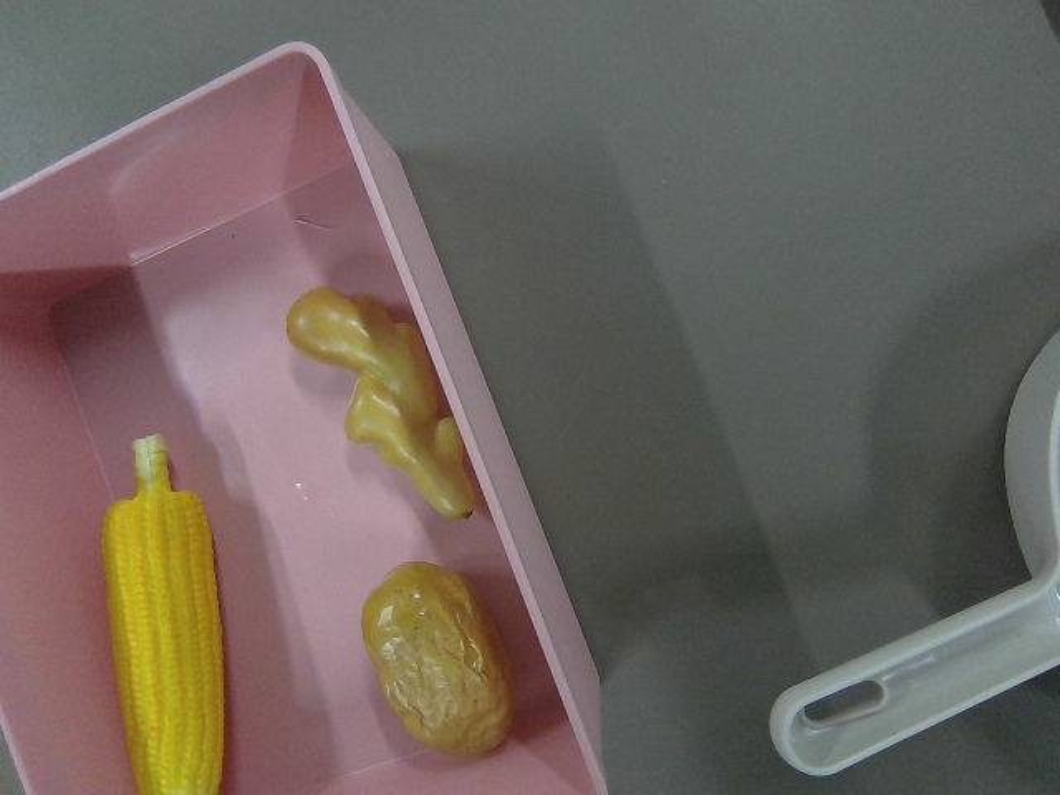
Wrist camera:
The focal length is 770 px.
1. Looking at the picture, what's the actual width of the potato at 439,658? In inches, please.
Around 2.2 in
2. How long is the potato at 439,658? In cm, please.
Around 9.3 cm
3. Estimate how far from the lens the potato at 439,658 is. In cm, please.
Around 34.2 cm
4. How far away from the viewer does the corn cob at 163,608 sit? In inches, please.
Around 14.7 in
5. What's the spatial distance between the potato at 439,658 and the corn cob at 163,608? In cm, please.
Around 14.1 cm
